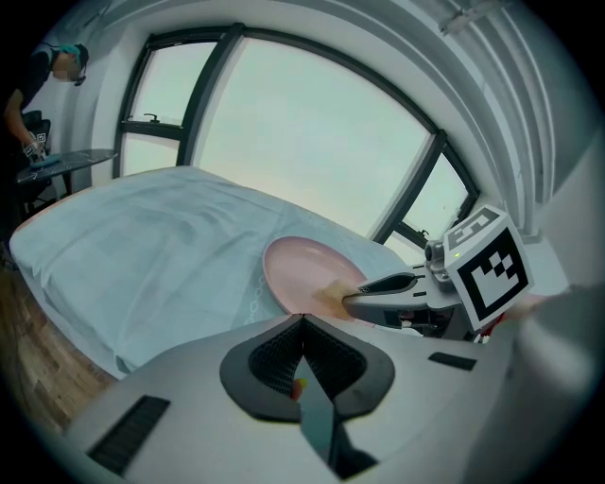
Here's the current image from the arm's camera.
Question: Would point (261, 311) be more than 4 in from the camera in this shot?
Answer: Yes

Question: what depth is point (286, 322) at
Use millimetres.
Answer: Estimated at 88 mm.

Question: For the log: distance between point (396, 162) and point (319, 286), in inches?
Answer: approx 45.9 in

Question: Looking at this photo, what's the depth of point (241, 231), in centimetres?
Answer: 32.1 cm or so.

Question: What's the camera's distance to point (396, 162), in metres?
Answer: Somewhere near 0.896 m.

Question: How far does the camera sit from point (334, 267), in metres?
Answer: Roughly 0.363 m.

